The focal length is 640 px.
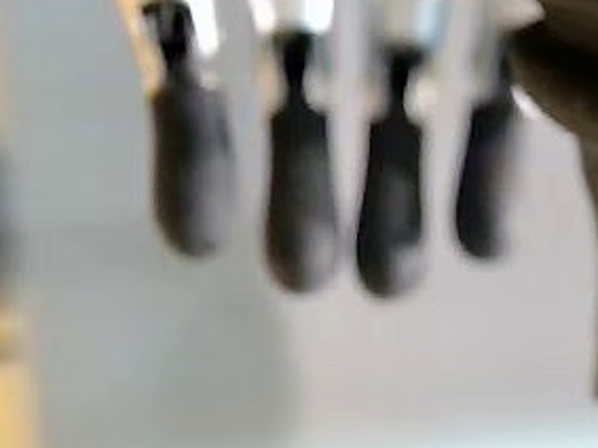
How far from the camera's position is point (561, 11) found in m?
0.06

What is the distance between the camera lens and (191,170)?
124mm

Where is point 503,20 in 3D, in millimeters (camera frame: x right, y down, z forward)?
(40, -39, 118)

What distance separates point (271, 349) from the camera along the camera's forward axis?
2.825 feet

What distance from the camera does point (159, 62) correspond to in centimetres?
12.3

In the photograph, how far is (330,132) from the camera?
5.13 inches

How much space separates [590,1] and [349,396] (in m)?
0.86

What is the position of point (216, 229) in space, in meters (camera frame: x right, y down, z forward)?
(-0.016, 0.001, 0.126)

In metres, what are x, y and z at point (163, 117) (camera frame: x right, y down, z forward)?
(-0.026, -0.021, 0.125)

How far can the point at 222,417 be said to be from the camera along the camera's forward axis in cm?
87.5

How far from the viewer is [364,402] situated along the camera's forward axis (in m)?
0.88

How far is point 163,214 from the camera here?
0.13m

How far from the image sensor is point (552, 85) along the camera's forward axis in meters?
0.07
